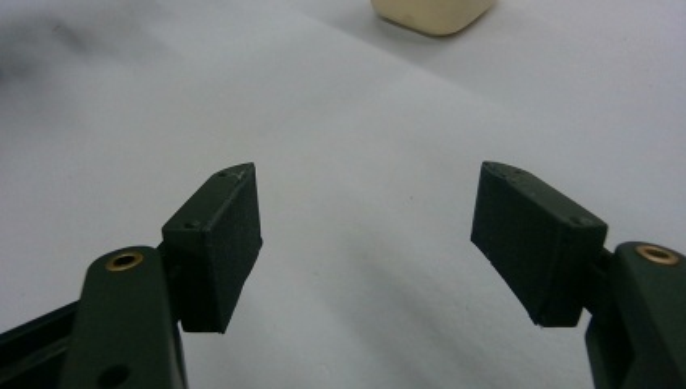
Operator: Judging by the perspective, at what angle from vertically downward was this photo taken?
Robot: 36 degrees
